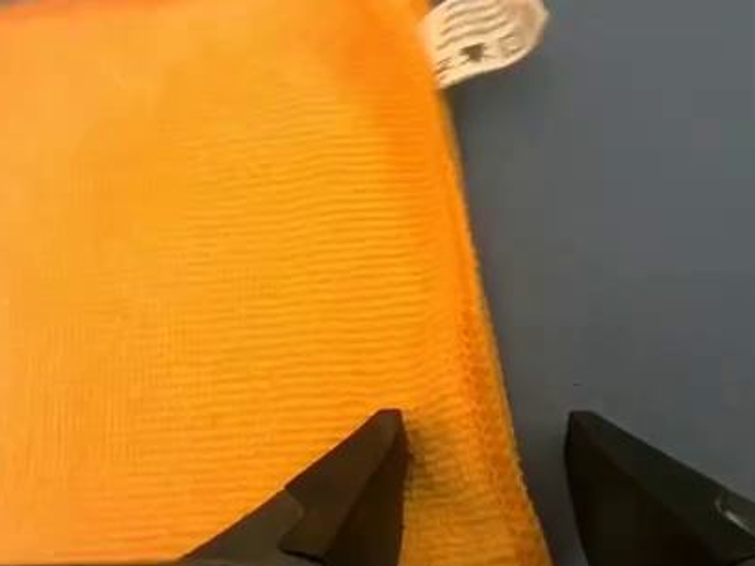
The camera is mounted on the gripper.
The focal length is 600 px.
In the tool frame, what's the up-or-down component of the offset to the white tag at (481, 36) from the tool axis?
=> Up by 73mm.
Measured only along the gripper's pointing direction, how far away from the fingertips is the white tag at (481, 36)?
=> 47mm.
